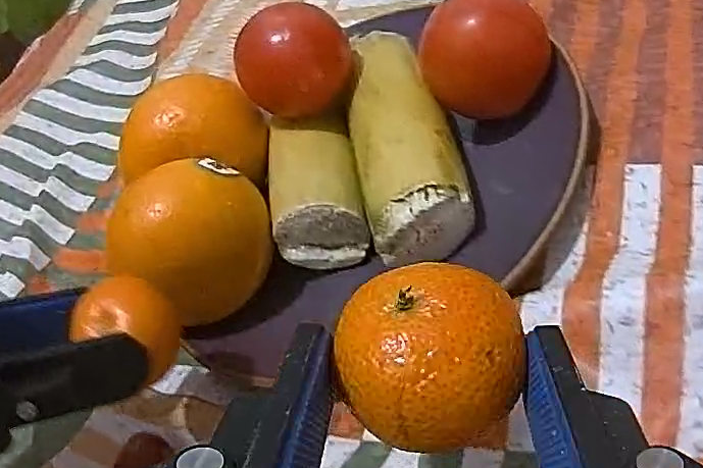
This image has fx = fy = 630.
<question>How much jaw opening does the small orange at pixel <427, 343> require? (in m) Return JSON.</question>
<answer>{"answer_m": 0.034}</answer>
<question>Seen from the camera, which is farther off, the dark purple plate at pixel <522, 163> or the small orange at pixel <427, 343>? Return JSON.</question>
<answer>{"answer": "dark purple plate"}</answer>
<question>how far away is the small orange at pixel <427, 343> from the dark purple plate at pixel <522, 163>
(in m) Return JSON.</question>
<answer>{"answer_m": 0.126}</answer>
